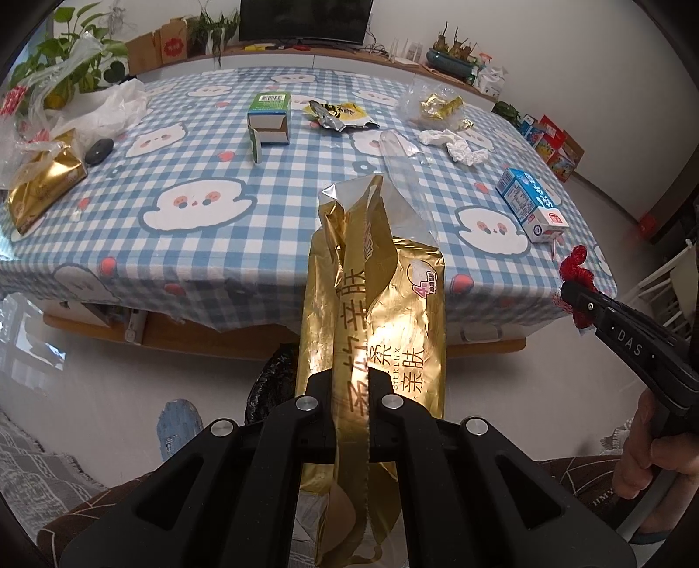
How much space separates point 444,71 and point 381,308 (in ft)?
5.83

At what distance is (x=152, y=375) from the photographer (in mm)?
521

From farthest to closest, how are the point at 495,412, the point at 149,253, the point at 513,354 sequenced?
the point at 513,354
the point at 495,412
the point at 149,253

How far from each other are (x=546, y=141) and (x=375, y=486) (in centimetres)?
244.7

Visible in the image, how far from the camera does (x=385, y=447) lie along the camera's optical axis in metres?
0.07

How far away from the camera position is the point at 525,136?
151.7 centimetres

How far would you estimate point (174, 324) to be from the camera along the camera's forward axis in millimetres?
449

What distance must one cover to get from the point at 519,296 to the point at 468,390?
507 mm

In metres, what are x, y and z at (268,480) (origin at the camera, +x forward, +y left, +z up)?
(0.048, 0.018, -0.044)

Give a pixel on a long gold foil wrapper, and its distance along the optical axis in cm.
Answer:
(376,306), 14.1 cm

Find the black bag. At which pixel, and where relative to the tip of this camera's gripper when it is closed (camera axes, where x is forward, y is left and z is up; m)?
[271,385], offset (0.228, 0.108, -0.106)

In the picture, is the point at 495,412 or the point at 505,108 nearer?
the point at 495,412

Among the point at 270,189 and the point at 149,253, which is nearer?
the point at 149,253

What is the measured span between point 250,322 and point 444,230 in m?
0.23

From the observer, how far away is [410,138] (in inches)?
14.24

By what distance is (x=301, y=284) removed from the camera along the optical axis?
0.714ft

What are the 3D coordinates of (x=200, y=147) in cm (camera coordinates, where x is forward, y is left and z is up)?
(27.8, 19.1, 18.2)

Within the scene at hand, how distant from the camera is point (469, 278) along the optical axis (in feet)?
0.79

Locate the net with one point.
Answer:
(577, 280)

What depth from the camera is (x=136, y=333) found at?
397 millimetres
